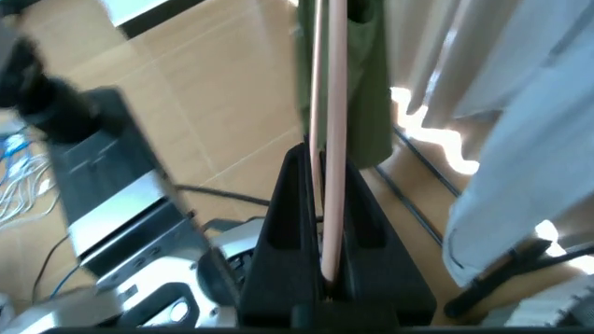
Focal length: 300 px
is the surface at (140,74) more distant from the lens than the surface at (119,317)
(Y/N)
Y.
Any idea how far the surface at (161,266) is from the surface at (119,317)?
7.3 centimetres.
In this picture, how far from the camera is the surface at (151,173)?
41.9 centimetres.
